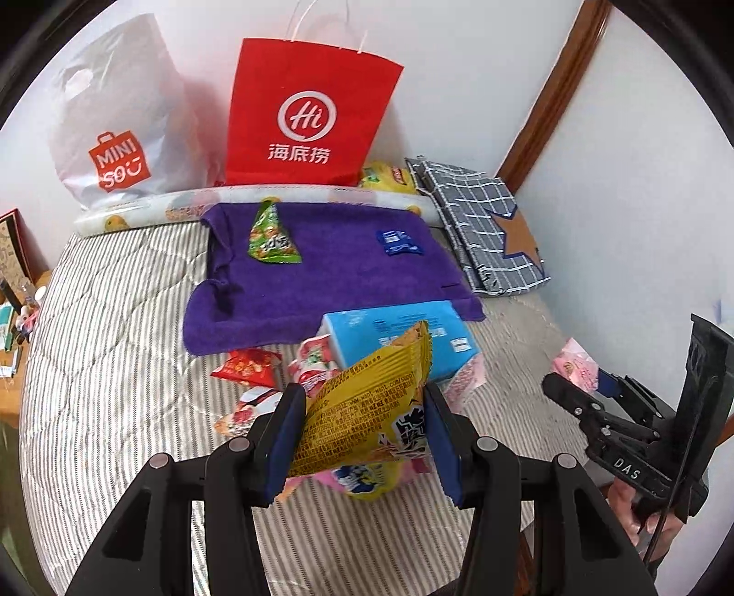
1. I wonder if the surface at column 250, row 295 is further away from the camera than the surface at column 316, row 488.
Yes
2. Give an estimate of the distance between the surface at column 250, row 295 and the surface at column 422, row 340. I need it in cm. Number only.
24.8
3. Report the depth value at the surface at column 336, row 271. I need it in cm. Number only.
36.7
